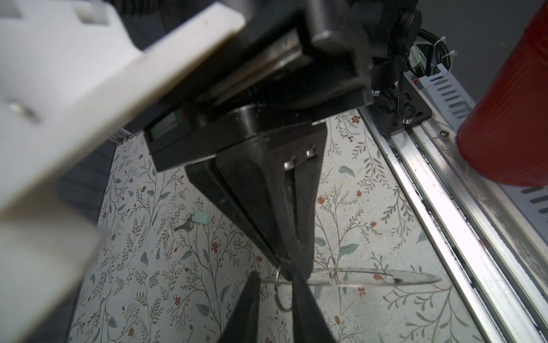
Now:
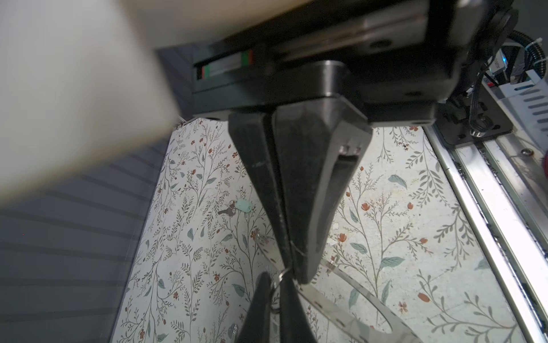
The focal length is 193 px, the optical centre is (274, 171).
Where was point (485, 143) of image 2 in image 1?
[413, 129]
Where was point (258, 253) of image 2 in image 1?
[220, 266]
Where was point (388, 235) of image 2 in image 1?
[342, 224]
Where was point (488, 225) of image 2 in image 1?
[423, 200]
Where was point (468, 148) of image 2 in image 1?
[401, 134]
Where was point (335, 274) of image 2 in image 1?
hidden
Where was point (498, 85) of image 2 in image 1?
[418, 77]
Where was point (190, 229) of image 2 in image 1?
[144, 253]
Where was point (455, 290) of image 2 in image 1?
[403, 265]
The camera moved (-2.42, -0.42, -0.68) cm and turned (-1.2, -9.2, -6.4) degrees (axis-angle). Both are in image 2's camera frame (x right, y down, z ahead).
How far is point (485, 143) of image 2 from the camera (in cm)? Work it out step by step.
Same point in image 1: (413, 129)
Lens distortion: small
Corrected for the turn = (413, 129) rotated by (1.2, 9.2, 6.4) degrees = (472, 138)
Disparity in x = 472 − 485 = -13 px
Pixels from centre = 472 − 274 = 198 px
Depth = (focal length × move right − pixels from centre × move ahead) ÷ disparity = (193 × (-2.42) − 198 × (-0.68)) ÷ (-13) = (-467.06 − (-134.64)) ÷ (-13) = -332.42 ÷ (-13) = 25.6 cm
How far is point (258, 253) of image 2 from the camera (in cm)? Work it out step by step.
Same point in image 1: (220, 266)
Lens distortion: small, but non-square pixels can throw off triangulation
Depth by eye ≈ 35.6 cm
